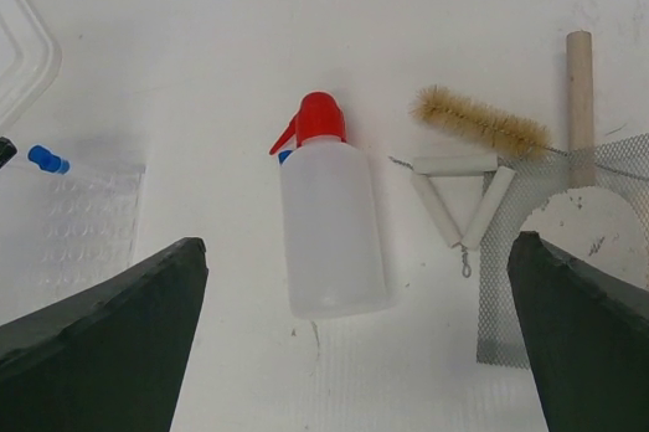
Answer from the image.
1. An arrow in the image starts at the bottle at (331, 227) and ends at the white triangle. Ignoring vertical movement, which way does it point, left or right?
Right.
2. Someone sees this photo directly on a screen. Which half, left or right, should they look at to find the wooden handle?
Right.
3. Swiping the wooden handle toward the gripper: right or left, from the camera's view?
Left.
4. Of the white triangle or the bottle at (331, 227), which would a right-moving sweep hit last?
The white triangle.
5. Which of the wooden handle or the white triangle would a wiper moving upward from the image's bottom border reach sooner?
The white triangle.
